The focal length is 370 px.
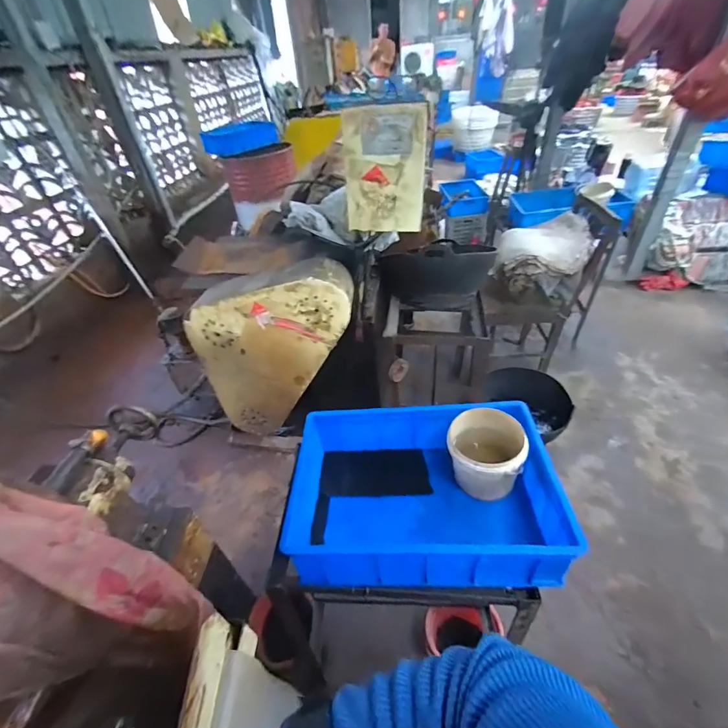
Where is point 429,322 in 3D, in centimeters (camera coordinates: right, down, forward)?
(45.5, -29.0, 259.0)

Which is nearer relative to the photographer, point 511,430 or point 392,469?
point 511,430

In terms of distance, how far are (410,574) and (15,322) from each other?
2.475 m

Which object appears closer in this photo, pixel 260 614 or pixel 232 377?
pixel 260 614

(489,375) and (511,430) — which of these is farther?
(489,375)

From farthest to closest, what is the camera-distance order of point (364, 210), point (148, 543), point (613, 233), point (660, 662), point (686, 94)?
1. point (686, 94)
2. point (613, 233)
3. point (660, 662)
4. point (364, 210)
5. point (148, 543)

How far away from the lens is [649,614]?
1.196 m

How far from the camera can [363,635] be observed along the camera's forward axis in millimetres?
1230

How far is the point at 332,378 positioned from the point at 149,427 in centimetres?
71.6

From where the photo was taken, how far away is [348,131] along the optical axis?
0.904 metres

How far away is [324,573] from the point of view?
71.4cm

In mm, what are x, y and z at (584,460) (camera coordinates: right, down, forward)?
(932, 407, 1594)

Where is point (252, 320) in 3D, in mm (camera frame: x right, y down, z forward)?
(-377, -149, 1245)

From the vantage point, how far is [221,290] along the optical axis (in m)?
1.257

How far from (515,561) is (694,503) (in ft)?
4.354

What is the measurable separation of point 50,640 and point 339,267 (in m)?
1.019

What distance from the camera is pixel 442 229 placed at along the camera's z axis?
6.303 ft

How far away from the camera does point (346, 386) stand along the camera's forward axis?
4.970 ft

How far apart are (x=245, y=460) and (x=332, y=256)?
1117 mm

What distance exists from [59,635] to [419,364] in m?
1.702

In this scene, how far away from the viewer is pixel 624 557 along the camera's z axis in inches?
53.17

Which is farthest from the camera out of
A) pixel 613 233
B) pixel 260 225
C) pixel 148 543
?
pixel 260 225

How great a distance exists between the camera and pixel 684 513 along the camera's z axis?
1500mm
